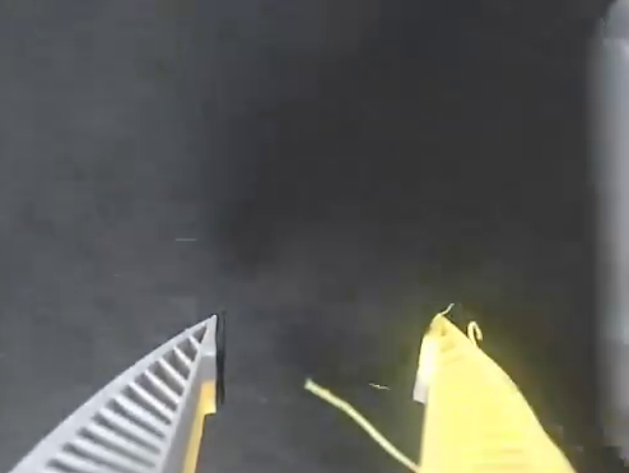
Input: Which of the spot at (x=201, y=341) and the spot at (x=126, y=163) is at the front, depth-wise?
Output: the spot at (x=201, y=341)
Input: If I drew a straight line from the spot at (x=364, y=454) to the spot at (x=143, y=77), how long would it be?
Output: 4.5 inches
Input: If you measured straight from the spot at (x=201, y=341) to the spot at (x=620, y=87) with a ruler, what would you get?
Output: 4.5 inches
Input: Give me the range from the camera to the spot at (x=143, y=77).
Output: 5.6 inches
